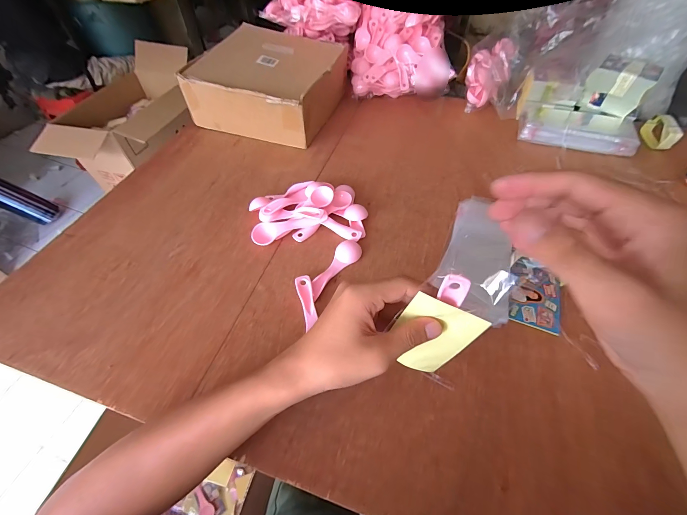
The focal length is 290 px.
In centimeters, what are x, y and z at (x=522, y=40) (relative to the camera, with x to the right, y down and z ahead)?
(42.0, -50.8, 68.5)

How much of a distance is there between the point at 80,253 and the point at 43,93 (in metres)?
2.353

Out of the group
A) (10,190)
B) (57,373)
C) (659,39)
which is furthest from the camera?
(10,190)

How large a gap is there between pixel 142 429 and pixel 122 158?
2.034 meters

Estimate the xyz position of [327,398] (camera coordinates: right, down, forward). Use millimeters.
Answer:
(-17, 152, 315)

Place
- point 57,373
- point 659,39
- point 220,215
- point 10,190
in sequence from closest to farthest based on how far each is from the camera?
1. point 57,373
2. point 220,215
3. point 659,39
4. point 10,190

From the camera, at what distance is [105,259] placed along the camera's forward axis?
43.4 cm

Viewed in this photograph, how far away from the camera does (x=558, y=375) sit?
0.328m

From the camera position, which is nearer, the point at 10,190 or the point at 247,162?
the point at 247,162

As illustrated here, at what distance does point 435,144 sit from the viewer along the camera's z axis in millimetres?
609

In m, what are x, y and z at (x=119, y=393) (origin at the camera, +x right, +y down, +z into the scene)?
(-0.245, 0.149, 0.320)

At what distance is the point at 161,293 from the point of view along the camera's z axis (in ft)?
1.300

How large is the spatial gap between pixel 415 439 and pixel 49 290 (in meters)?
0.517

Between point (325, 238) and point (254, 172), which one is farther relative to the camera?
point (254, 172)

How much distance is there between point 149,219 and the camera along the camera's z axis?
47.6 cm

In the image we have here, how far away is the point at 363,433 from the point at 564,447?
7.78 inches

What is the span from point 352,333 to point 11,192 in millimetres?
2868

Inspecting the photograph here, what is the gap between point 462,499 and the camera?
26.4cm

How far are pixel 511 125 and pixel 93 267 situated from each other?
822 mm

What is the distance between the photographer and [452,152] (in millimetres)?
596

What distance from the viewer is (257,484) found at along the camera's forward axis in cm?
62.5

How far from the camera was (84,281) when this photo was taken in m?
0.415

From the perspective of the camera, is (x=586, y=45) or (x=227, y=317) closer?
(x=227, y=317)
